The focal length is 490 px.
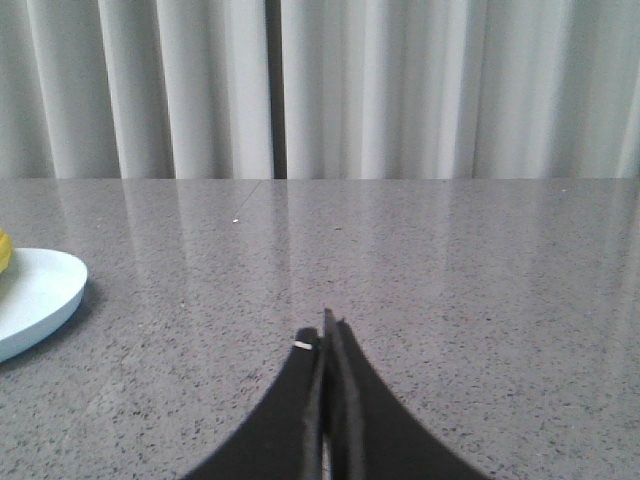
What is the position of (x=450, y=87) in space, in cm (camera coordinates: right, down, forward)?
(18.4, -19.4, 68.2)

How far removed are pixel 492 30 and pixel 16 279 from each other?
63.5 cm

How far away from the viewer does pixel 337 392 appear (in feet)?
0.280

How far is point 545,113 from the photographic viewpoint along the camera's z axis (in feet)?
2.267

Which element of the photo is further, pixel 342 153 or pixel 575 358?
pixel 342 153

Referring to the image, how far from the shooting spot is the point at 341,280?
1.341 feet

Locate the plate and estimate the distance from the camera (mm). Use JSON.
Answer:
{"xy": [34, 294], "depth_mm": 389}

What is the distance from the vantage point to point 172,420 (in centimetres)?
25.6

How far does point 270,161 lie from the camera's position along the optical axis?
0.754 metres

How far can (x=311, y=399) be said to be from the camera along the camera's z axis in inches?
3.21

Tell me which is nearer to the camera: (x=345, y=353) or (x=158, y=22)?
(x=345, y=353)

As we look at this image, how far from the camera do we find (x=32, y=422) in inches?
10.10

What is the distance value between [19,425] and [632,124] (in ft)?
2.525

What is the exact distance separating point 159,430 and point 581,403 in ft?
0.719

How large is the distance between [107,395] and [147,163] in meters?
0.560

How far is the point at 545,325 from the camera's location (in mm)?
336

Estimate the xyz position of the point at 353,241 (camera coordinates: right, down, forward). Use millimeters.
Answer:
(37, 13, 494)

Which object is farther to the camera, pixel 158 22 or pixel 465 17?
pixel 158 22
